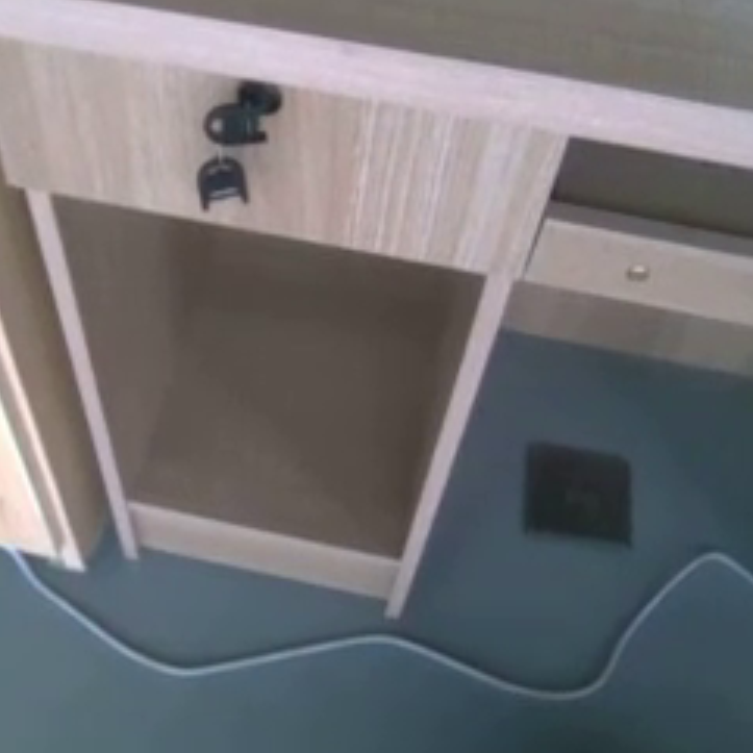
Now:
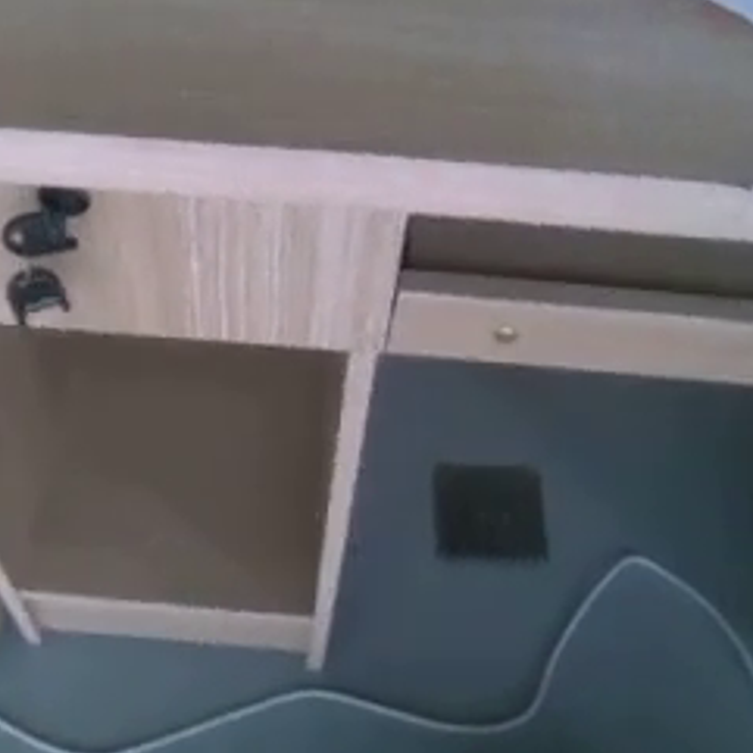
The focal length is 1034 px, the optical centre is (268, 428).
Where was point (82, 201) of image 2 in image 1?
[275, 99]
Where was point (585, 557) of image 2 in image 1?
[667, 548]
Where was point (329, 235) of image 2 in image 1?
[492, 153]
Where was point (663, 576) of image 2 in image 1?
[743, 576]
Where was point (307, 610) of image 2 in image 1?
[396, 554]
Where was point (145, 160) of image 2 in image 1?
[342, 62]
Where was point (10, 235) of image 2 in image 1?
[210, 123]
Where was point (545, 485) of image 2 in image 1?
[635, 475]
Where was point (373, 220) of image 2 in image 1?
[534, 140]
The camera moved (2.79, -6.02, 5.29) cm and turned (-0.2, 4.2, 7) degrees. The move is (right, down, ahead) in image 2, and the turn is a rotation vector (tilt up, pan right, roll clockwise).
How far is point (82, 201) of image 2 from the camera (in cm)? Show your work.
Match in image 1: (275, 99)
Lens distortion: small
With the camera's turn undone = (275, 99) rotated by (0.2, -4.2, -7) degrees = (159, 100)
Disparity in y = 100 − 201 = -101 px
Pixels from centre = 100 − 428 = -328 px
Depth = (focal length × move down − pixels from centre × move ahead) ÷ disparity = (1034 × (-6.02) − (-328) × 5.29) ÷ (-101) = (-6224.68 − (-1735.12)) ÷ (-101) = -4489.56 ÷ (-101) = 44.5 cm
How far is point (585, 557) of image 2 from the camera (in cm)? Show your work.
Match in image 1: (667, 548)
Lens distortion: small
With the camera's turn undone = (667, 548) rotated by (0.2, -4.2, -7) degrees = (593, 498)
Disparity in y = 498 − 557 = -59 px
Pixels from centre = 498 − 428 = 70 px
Depth = (focal length × move down − pixels from centre × move ahead) ÷ disparity = (1034 × (-6.02) − 70 × 5.29) ÷ (-59) = (-6224.68 − 370.3) ÷ (-59) = -6594.98 ÷ (-59) = 111.8 cm
